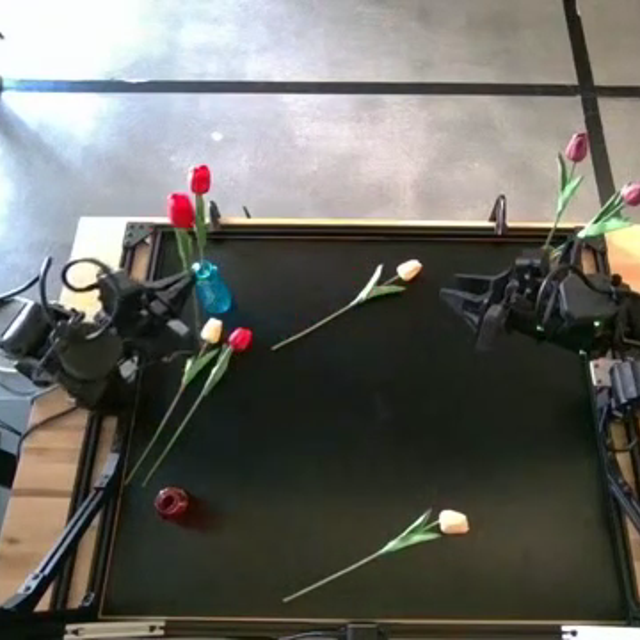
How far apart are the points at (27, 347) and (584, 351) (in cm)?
68.1
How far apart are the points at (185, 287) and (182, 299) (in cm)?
1.9
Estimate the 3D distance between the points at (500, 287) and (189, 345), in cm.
42.6
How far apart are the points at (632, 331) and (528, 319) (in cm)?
12.0
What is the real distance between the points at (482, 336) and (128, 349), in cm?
45.1
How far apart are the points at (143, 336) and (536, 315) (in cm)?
51.0
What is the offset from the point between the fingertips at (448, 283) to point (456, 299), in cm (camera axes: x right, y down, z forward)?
0.4, 2.3, -3.2
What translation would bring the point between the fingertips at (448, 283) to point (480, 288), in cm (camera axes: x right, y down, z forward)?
4.7, 0.7, 1.0
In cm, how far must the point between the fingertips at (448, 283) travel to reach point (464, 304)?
5.2
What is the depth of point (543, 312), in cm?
71.8
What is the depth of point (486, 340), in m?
0.69
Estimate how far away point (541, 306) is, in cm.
71.2
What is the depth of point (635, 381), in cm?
89.7
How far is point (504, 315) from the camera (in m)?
0.68
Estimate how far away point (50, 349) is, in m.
0.67
